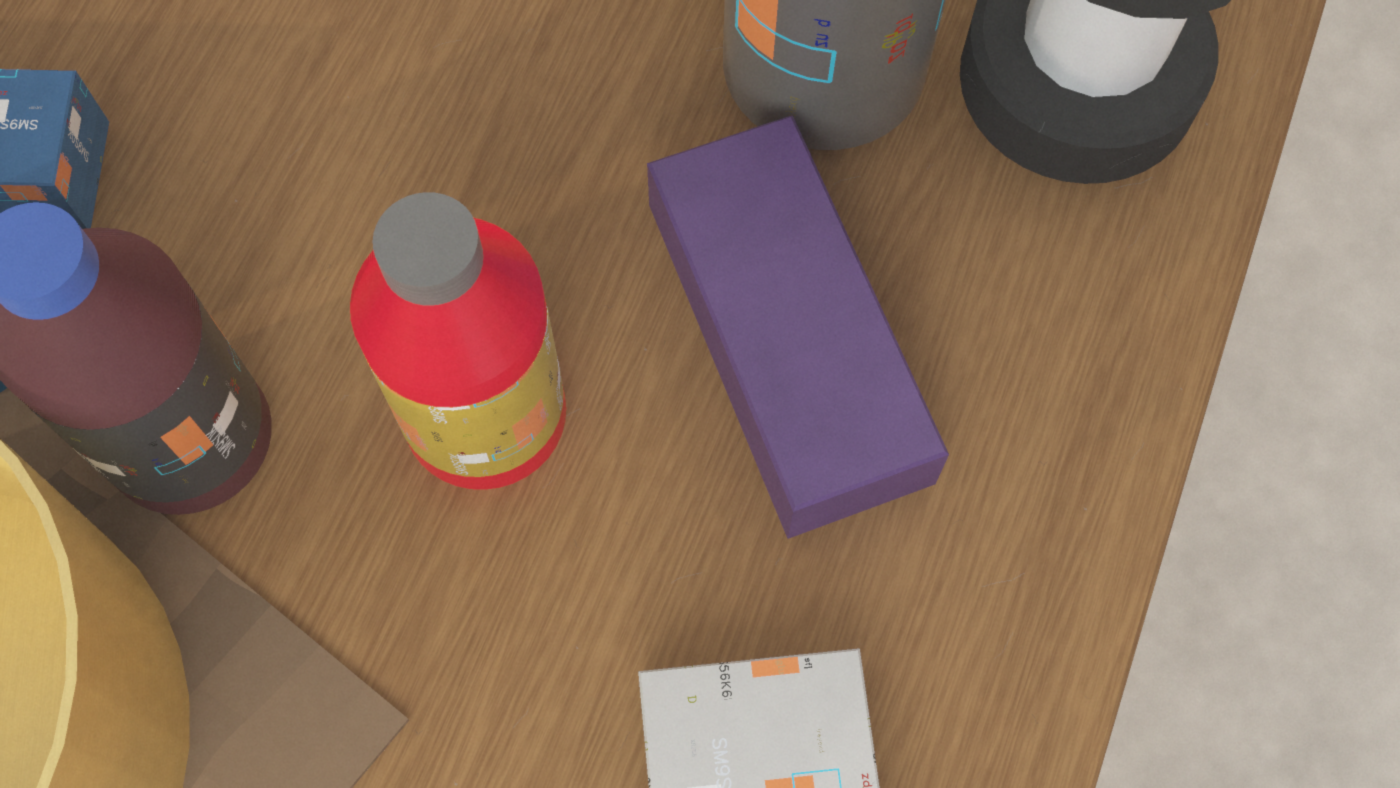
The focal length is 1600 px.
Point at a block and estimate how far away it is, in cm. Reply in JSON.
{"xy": [794, 327], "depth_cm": 56.2}
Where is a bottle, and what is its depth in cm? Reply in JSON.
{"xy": [126, 362], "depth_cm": 46.9}
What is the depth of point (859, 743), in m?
0.517
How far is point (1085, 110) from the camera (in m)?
0.595
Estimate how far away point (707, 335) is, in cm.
58.7
